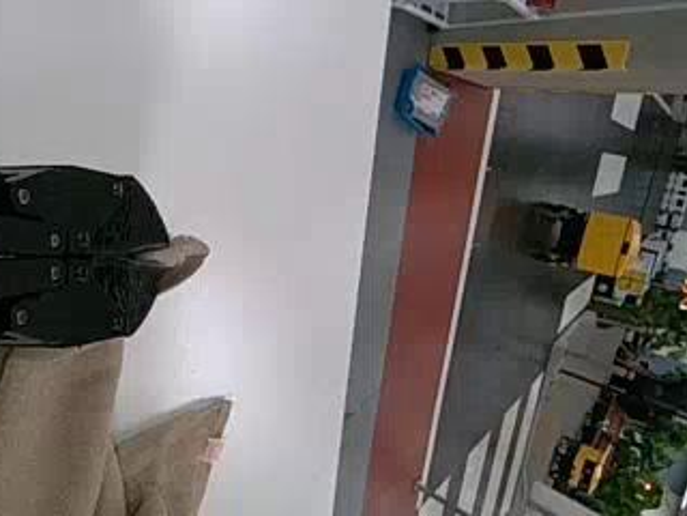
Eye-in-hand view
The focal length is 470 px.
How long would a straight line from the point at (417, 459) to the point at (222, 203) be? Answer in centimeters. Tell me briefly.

The distance of the point at (417, 459) from the point at (222, 203) is about 333.2 cm.

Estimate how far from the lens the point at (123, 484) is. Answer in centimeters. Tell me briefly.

The camera is separated from the point at (123, 484) by 41.7 cm.

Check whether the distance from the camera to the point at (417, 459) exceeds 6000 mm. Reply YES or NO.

NO

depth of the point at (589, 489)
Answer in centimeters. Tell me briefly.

From the lens, the point at (589, 489) is about 795.7 cm away.

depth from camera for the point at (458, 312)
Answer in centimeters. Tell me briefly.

In camera coordinates, the point at (458, 312) has a depth of 328.0 cm.

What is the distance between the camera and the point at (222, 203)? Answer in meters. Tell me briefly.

The point at (222, 203) appears at a camera distance of 0.436 m.

